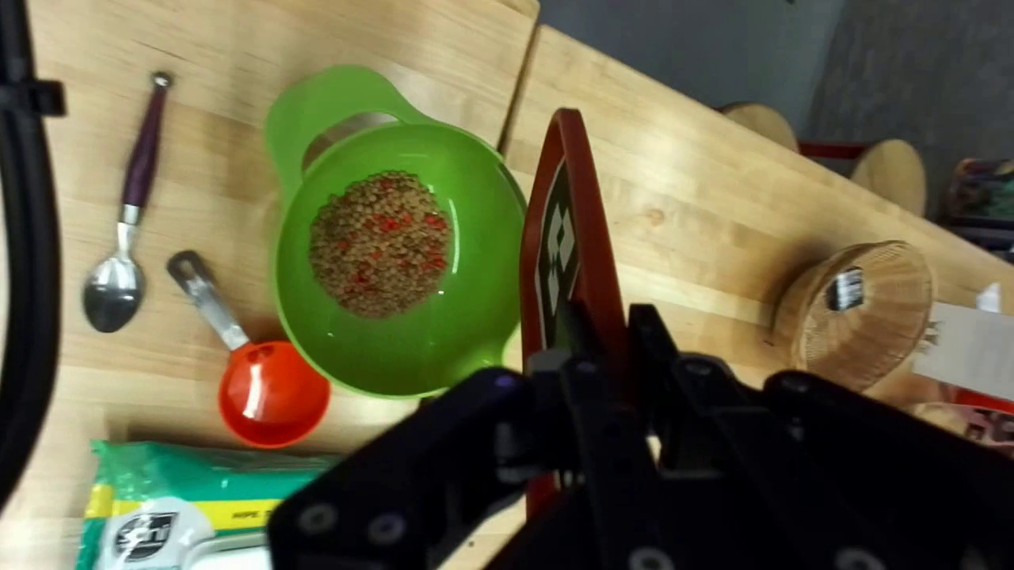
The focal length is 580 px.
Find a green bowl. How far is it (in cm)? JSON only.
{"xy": [399, 357], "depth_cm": 44.5}
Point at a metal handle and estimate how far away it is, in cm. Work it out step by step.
Position in the image: (184, 266)
Edge pixels: (177, 253), (239, 347)
Span in pixels = √((239 - 177)² + (347 - 253)²) = 113 px
Physical span ≈ 7.5 cm
Depth = focal length · physical span / span in pixels = 580 · 7.5 / 113 = 38.5 cm
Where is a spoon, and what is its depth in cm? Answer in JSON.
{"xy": [114, 286], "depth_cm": 36.9}
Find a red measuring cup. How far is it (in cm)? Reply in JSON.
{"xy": [272, 389], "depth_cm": 42.7}
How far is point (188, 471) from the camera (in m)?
0.386
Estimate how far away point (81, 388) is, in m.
0.379
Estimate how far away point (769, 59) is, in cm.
189.5
